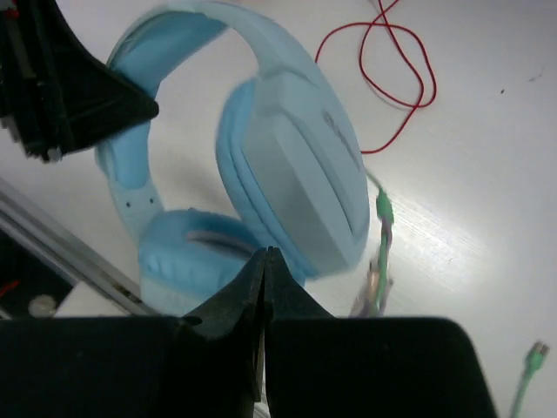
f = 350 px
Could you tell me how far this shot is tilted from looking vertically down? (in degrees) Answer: about 12°
